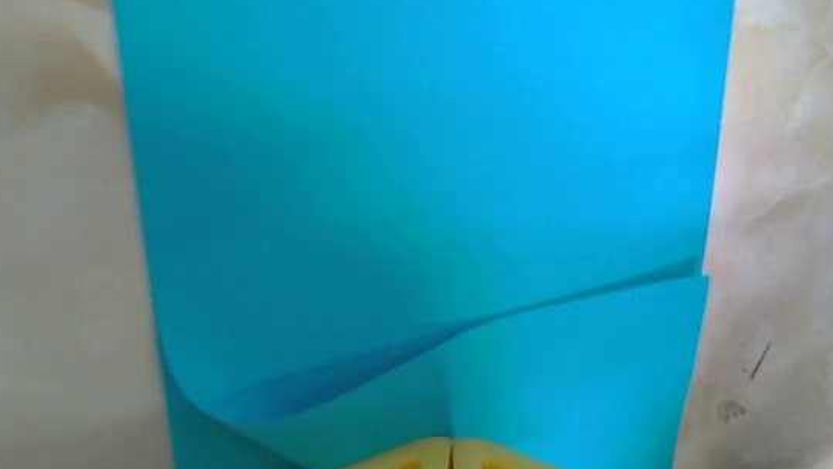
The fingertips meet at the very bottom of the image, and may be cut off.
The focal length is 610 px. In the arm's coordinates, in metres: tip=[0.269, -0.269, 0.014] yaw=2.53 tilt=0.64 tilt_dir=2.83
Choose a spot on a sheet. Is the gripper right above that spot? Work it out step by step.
Sheet: at (426, 148)
Where the gripper would land: (447, 462)
Gap right in the image ≈ -0.004 m
Gap up in the image ≈ 0.049 m
Image right, in the arm's axes = (cos(yaw), sin(yaw)) = (cos(2.53), sin(2.53)) = (-0.819, 0.574)
Image up, in the arm's axes = (-sin(yaw), cos(yaw)) = (-0.574, -0.819)
Move = gap right * image right + gap up * image up = -0.004 * (-0.819, 0.574) + 0.049 * (-0.574, -0.819) = (-0.025, -0.042) m
Target = tip + move = (0.269, -0.269) + (-0.025, -0.042) = (0.244, -0.311) m
Length of the move = sqrt((-0.025)^2 + (-0.042)^2) = 0.049 m
Lined up (within 0.02 m)? 0.049 >= 0.02, so no
